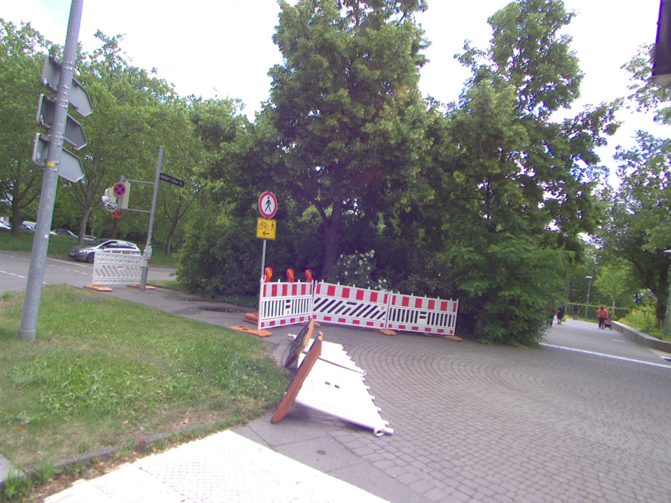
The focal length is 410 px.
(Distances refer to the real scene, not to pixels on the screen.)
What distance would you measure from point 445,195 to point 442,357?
5.63 meters

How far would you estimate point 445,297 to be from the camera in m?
14.0

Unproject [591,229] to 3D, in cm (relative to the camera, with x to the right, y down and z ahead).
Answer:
(838, -68, 1407)

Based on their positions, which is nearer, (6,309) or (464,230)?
(6,309)

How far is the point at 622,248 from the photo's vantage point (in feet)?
73.4

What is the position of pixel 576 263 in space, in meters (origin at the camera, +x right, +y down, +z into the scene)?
(8.62, 0.44, 15.27)

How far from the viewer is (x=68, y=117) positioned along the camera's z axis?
17.8ft

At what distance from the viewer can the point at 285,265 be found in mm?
13796

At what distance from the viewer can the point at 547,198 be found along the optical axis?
15.3 metres

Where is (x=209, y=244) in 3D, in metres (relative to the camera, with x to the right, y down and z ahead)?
(-4.28, -0.22, 13.78)

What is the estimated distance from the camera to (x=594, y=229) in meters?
13.9

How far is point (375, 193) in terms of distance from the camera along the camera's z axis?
512 inches

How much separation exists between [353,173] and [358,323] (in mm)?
3796

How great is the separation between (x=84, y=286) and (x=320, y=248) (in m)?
7.13

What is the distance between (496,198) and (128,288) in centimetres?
1288

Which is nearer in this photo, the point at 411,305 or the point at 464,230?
the point at 411,305

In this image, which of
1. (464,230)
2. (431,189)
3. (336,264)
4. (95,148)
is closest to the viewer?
(431,189)

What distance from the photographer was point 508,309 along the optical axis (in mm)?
11853

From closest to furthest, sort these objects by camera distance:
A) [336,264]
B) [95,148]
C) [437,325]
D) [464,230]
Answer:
[437,325] → [464,230] → [336,264] → [95,148]

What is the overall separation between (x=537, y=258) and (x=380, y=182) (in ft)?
16.9

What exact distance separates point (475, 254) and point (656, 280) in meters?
17.9

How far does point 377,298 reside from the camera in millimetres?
10826
